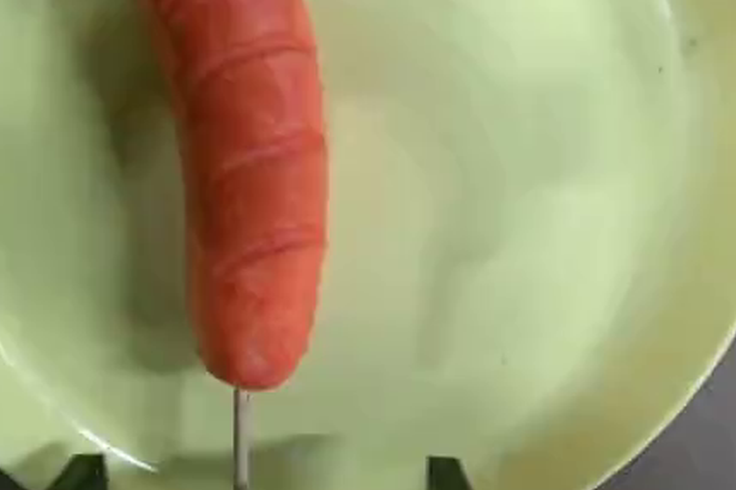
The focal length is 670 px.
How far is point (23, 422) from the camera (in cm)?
15.3
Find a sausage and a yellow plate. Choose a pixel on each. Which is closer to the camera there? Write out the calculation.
Sausage: pixel (235, 120), depth ≈ 11.4 cm
Yellow plate: pixel (577, 187), depth ≈ 15.1 cm
Comparison: 11.4 < 15.1
Closer to the camera: sausage
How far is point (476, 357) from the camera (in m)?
0.167
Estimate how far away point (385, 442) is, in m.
0.174
